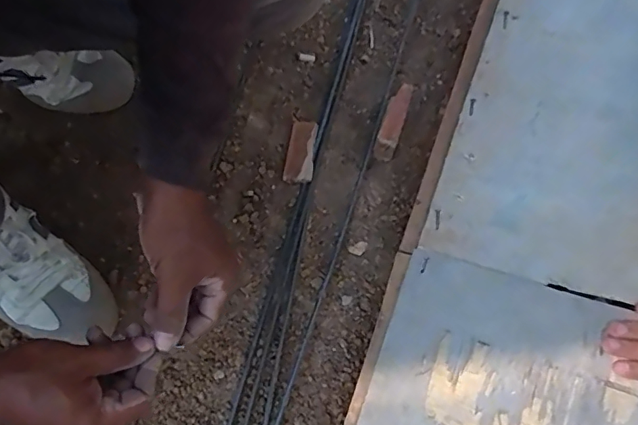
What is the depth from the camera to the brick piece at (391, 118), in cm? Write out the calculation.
Edges: (405, 83), (381, 161)
Real size across the view: about 10.2 cm
Size in the image = sqrt((405 - 381)^2 + (161 - 83)^2) = 82 px
Focal length: about 480 px
Distance from the camera = focal length * real size / size in the image = 480 * 10.2 / 82 = 59.7 cm
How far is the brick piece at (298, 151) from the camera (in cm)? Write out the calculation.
Edges: (304, 121), (296, 182)
Real size across the view: about 7.9 cm
Size in the image = sqrt((304 - 296)^2 + (182 - 121)^2) = 62 px
Distance from the camera = focal length * real size / size in the image = 480 * 7.9 / 62 = 61.2 cm
